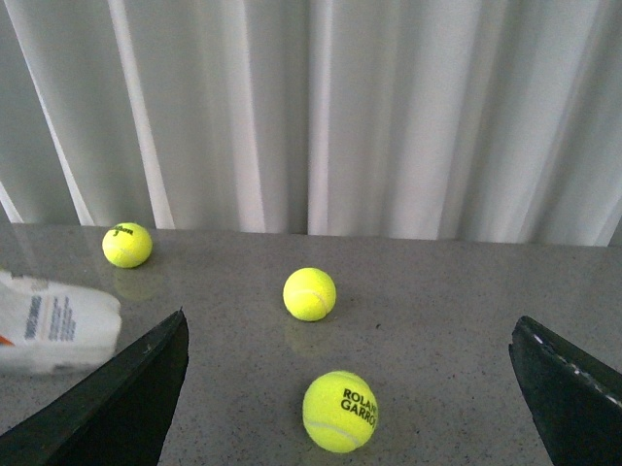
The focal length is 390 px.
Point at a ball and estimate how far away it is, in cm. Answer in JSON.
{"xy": [340, 407], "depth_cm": 32.2}
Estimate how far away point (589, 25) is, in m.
0.502
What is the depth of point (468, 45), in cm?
51.9
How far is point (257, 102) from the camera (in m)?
0.573
